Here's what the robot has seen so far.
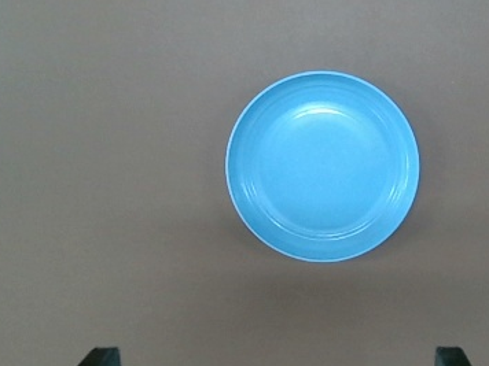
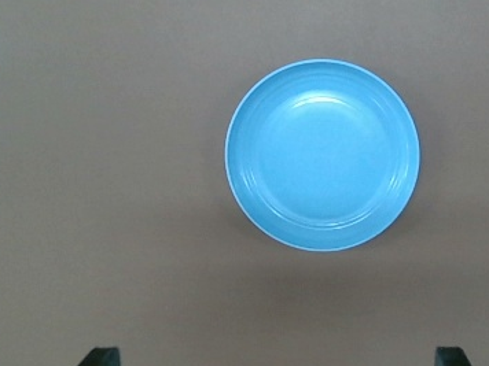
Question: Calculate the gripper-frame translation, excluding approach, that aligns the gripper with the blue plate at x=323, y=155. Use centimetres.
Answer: 2.0cm right and 3.0cm up

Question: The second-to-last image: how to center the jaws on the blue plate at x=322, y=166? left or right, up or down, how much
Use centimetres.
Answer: 1.9cm right and 1.8cm up

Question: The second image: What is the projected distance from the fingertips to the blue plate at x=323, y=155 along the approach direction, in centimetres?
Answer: 40.1cm

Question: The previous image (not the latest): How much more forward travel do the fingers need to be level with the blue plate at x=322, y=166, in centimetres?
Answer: 40.2cm

